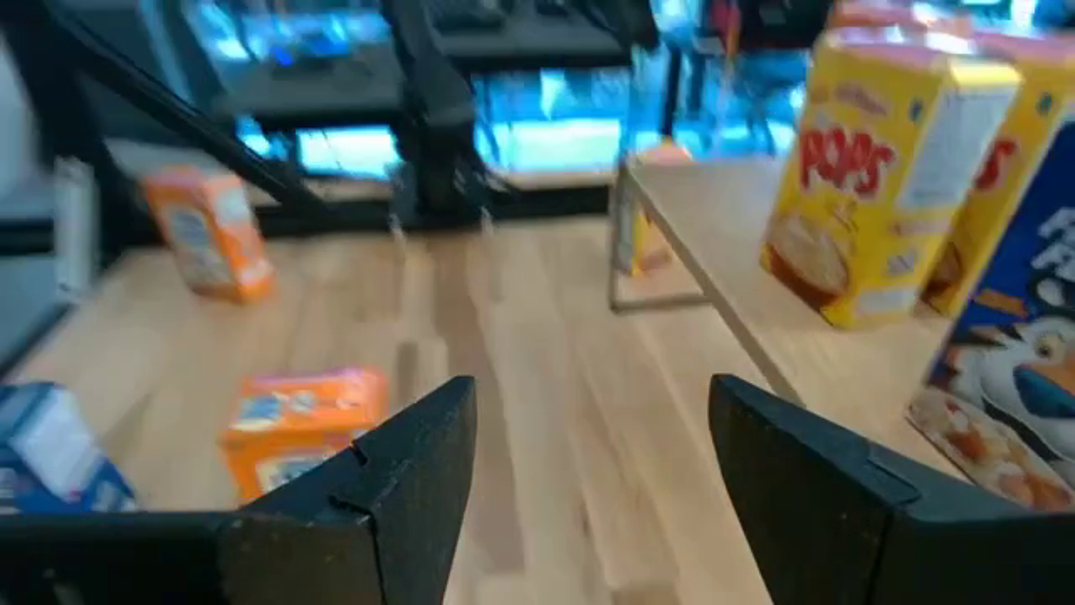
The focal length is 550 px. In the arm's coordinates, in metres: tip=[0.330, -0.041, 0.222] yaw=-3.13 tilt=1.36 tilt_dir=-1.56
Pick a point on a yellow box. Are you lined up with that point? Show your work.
Yellow box: at (865, 177)
Where the gripper would land if lowered vertically: below the picture
Gap right in the picture: about 0.131 m
Gap up in the picture: about 0.151 m
Picture right, in the arm's axes = (cos(yaw), sin(yaw)) = (cos(-3.13), sin(-3.13)) = (-1.000, -0.012)
Picture up, in the arm's axes = (-sin(yaw), cos(yaw)) = (0.012, -1.000)
Move = gap right * picture right + gap up * picture up = 0.131 * (-1.000, -0.012) + 0.151 * (0.012, -1.000) = (-0.129, -0.153) m
New position = tip + move = (0.330, -0.041) + (-0.129, -0.153) = (0.201, -0.194) m
Distance to move = sqrt((-0.129)^2 + (-0.153)^2) = 0.200 m
Lined up (within 0.02 m)? 0.200 >= 0.02, so no
